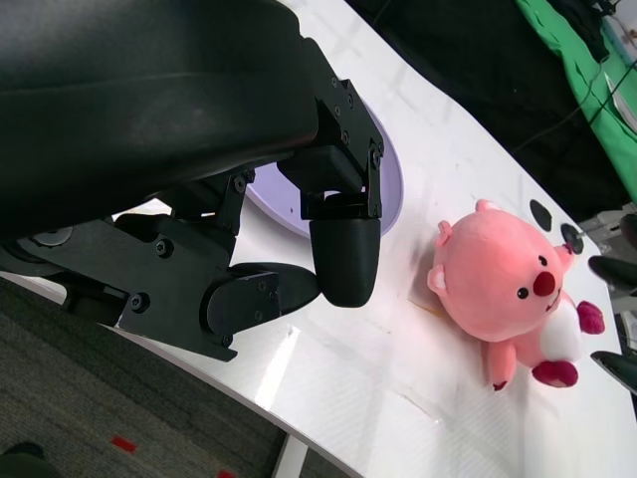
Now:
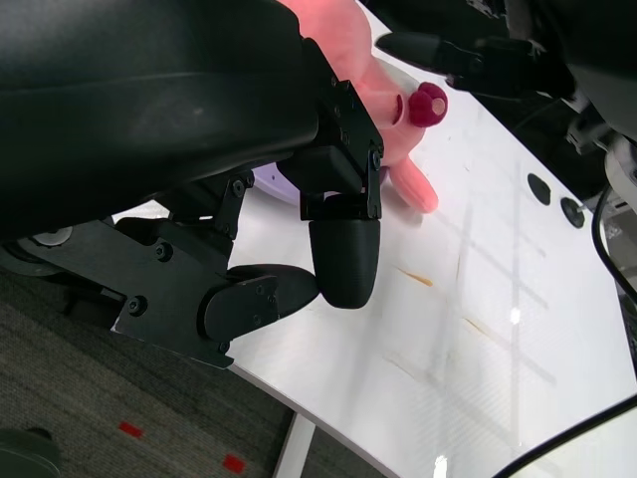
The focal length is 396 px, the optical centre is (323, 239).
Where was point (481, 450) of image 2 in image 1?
out of view
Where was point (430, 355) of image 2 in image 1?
[440, 388]
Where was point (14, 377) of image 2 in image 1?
[6, 390]
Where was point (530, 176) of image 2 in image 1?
[532, 202]
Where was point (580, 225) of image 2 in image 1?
[580, 251]
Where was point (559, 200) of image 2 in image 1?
[560, 226]
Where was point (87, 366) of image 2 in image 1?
[81, 379]
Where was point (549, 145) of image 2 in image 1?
[547, 168]
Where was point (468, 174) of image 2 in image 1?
[474, 202]
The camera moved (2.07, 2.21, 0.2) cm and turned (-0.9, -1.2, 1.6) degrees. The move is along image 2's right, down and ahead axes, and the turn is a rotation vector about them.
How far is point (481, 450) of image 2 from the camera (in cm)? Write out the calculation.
Same point in image 1: out of view, so can't triangulate
Depth ≈ 33.5 cm
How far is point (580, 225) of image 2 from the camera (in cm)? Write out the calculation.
Same point in image 1: (580, 251)
Lens distortion: small
Without the rotation = (580, 251) rotated by (0.9, 1.2, -1.6) degrees = (592, 238)
Parallax in y = 238 - 225 = 13 px
Pixels from centre = 238 - 239 = -1 px
Depth = (focal length · move down - pixels from centre · move ahead) / parallax = (396 · 2.21 - (-1) · 0.2) / 13 = (875.16 - (-0.2)) / 13 = 875.36 / 13 = 67.3 cm
